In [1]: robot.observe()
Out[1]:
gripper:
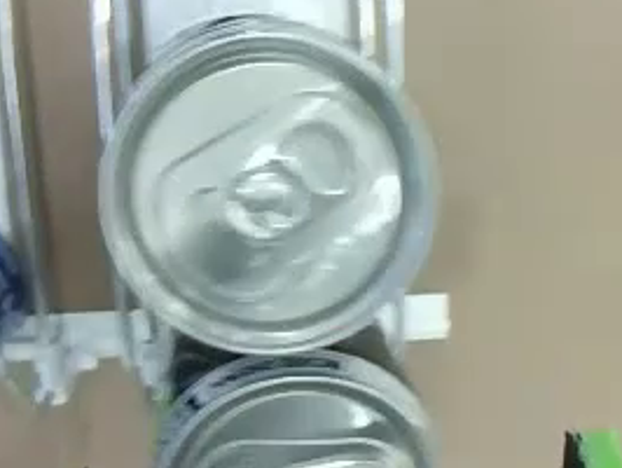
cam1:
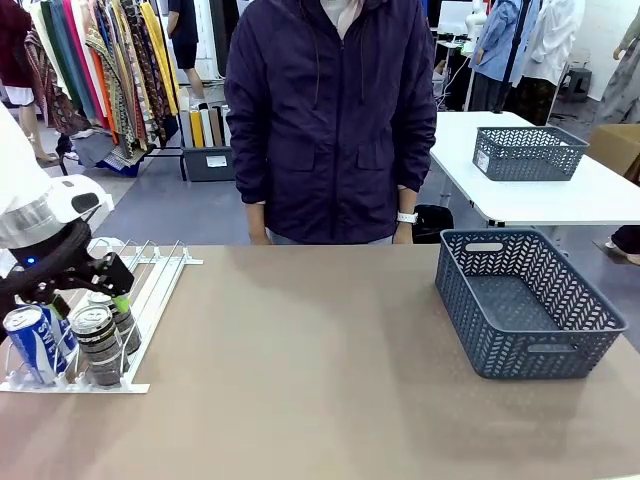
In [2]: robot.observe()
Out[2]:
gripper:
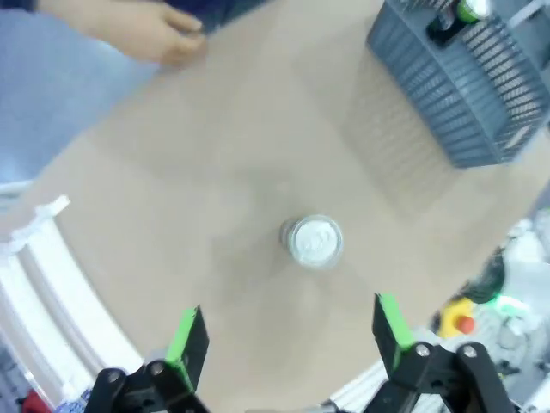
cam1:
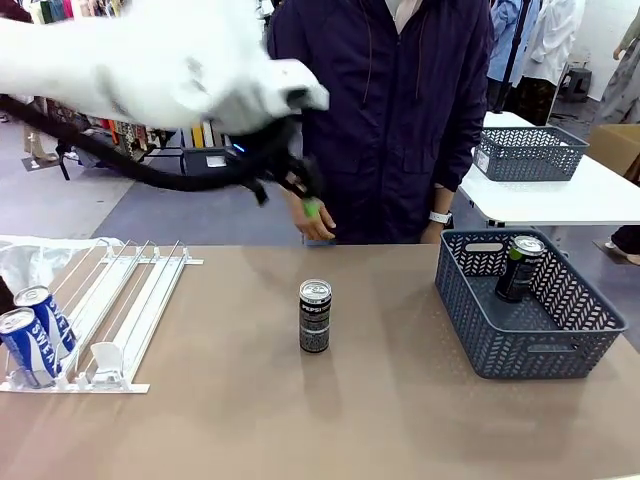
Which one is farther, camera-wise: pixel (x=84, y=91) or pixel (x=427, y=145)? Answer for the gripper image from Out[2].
pixel (x=84, y=91)

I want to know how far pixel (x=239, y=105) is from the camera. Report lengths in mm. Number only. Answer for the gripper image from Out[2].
442

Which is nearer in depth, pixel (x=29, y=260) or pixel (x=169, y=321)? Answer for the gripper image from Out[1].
pixel (x=169, y=321)

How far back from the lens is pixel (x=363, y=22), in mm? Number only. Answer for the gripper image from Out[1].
272

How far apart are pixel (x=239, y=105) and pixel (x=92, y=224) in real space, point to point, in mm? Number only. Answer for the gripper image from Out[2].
293

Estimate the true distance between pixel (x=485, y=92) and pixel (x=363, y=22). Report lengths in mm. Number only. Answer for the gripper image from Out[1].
49

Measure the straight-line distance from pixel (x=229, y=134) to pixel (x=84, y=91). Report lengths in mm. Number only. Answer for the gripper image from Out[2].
1123

